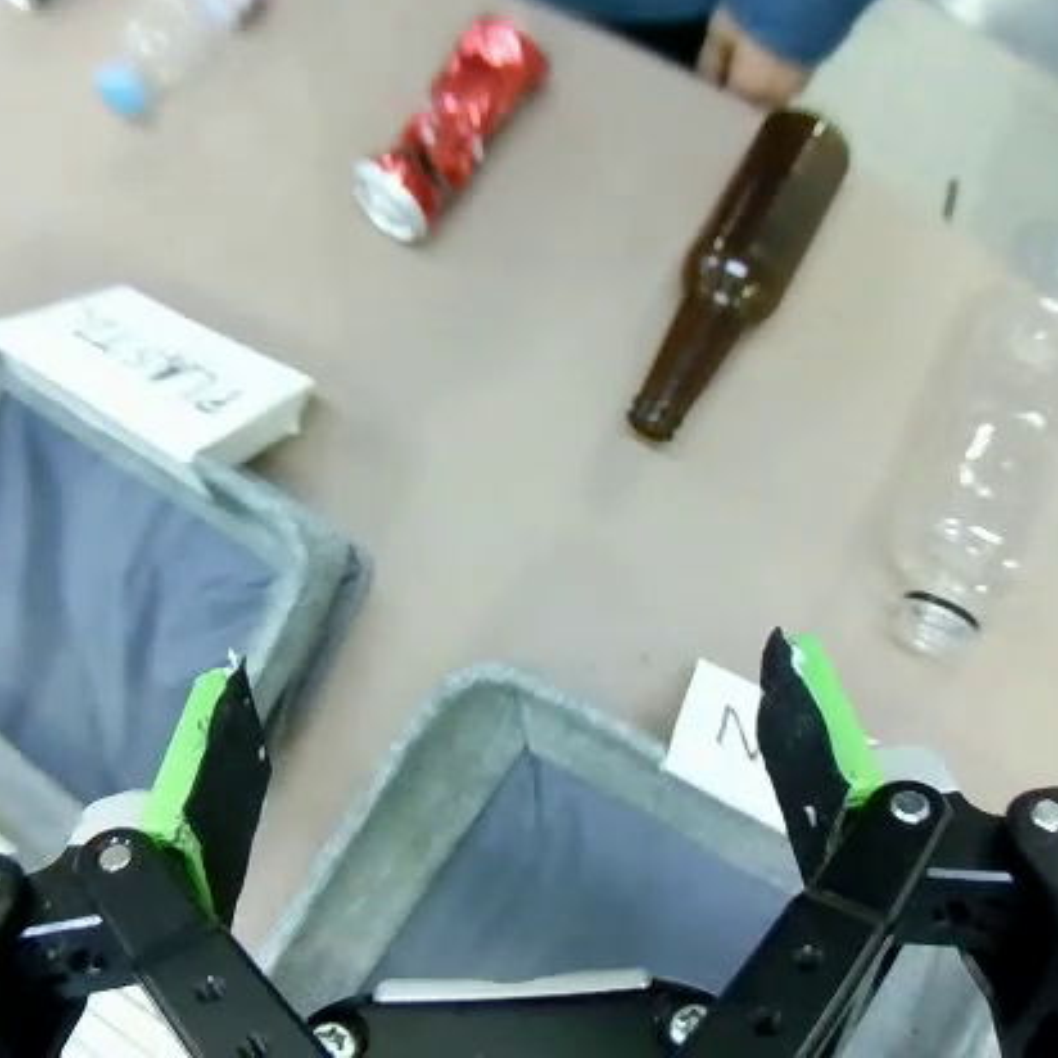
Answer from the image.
(1) Quick one: is the brown bottle under 100 millimetres wide? Reply YES or NO.
Solution: YES.
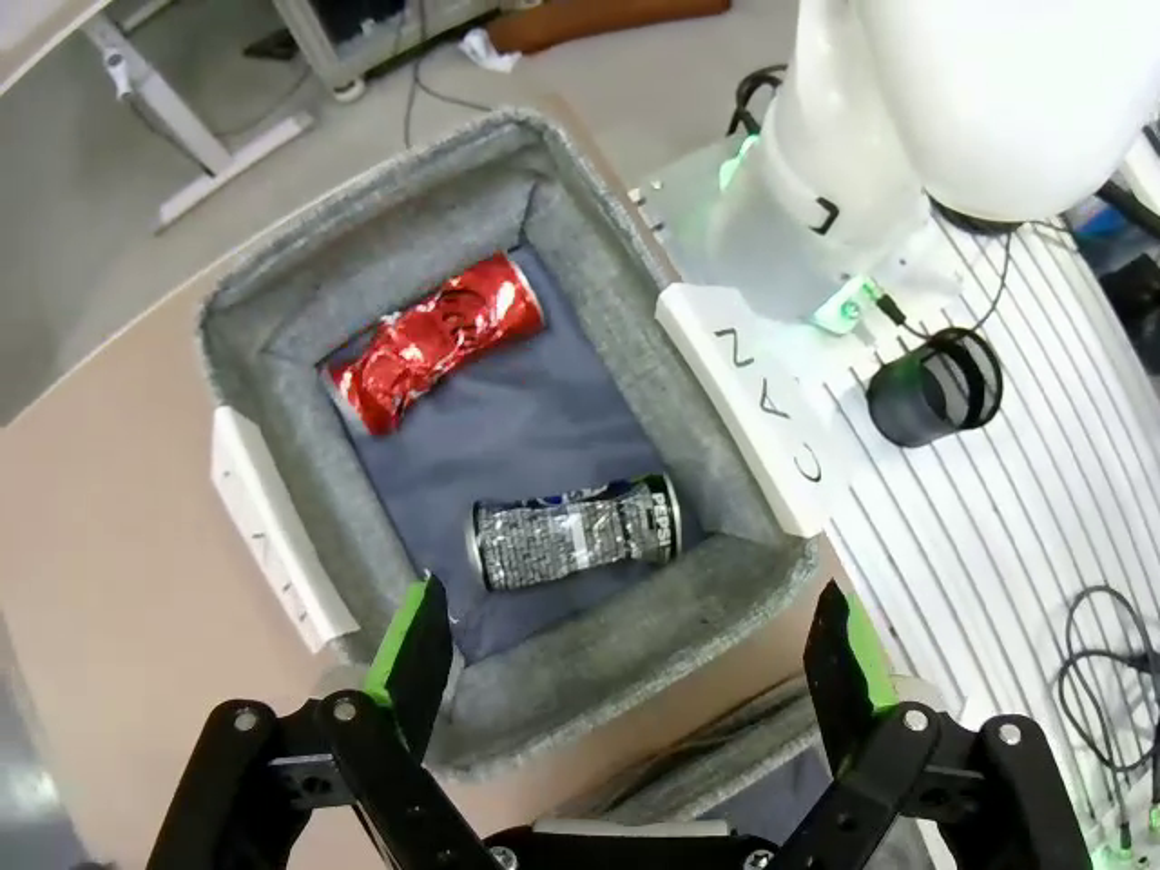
(2) Quick one: is the dark can under 80 millimetres wide? Reply YES or NO.
Solution: YES.
